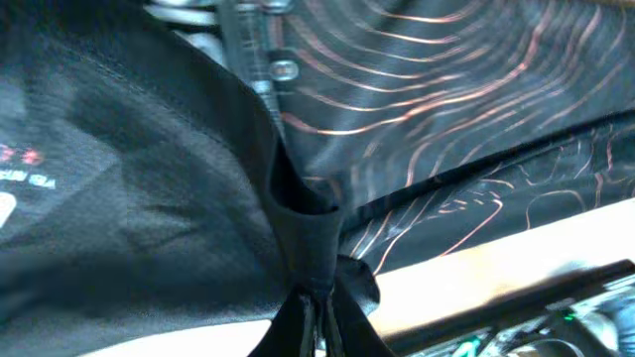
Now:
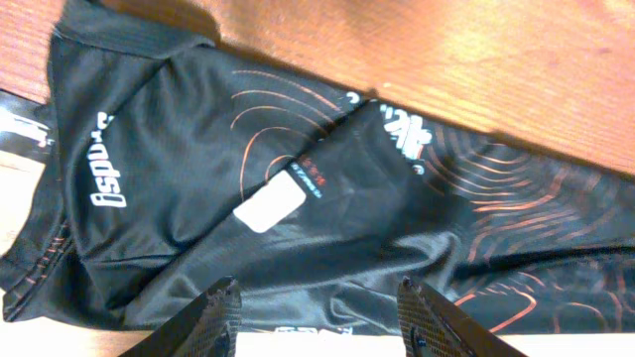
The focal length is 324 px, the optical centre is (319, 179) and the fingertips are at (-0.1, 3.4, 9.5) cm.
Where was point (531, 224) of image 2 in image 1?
[494, 115]
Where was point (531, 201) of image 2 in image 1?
[494, 81]
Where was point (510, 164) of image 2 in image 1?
[454, 21]
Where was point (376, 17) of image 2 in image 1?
out of view
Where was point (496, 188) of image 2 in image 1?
[433, 73]
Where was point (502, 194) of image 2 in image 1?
[444, 80]
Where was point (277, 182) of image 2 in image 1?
out of view
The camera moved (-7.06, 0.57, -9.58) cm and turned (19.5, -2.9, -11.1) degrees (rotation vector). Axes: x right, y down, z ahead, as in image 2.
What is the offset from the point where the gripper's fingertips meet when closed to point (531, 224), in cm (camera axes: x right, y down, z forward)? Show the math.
Match in image 1: (494, 115)
Lens distortion: small
With the camera's turn undone = (494, 115) rotated by (-19.5, 2.9, 11.1) degrees = (516, 264)
Shift in y = 264 - 224 = 40 px
Pixels from centre = 264 - 179 = 85 px
Depth = (focal length * move down - pixels from centre * move ahead) / shift = (324 * 0.57 - 85 * (-9.58)) / 40 = (184.68 - (-814.3)) / 40 = 998.98 / 40 = 25.0 cm
Right of the camera ~ 16.6 cm
Down from the camera ~ 3.5 cm
From the fingertips = (right, down, depth) - fingertips = (16.6, 3.5, 25.0) - (-0.1, 3.4, 9.5) = (16.7, 0.1, 15.5) cm
Would closing now pinch that exact spot? no
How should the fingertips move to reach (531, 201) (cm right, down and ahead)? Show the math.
Match in image 1: (494, 81)
Lens distortion: small
With the camera's turn undone = (494, 81) rotated by (-19.5, 2.9, 11.1) degrees = (516, 229)
Shift in y = 229 - 201 = 28 px
Pixels from centre = 229 - 179 = 50 px
Depth = (focal length * move down - pixels from centre * move ahead) / shift = (324 * 0.57 - 50 * (-9.58)) / 28 = (184.68 - (-479)) / 28 = 663.68 / 28 = 23.7 cm
Right of the camera ~ 15.7 cm
Down from the camera ~ 1.7 cm
From the fingertips = (right, down, depth) - fingertips = (15.7, 1.7, 23.7) - (-0.1, 3.4, 9.5) = (15.8, -1.7, 14.2) cm
Would closing now pinch that exact spot? no
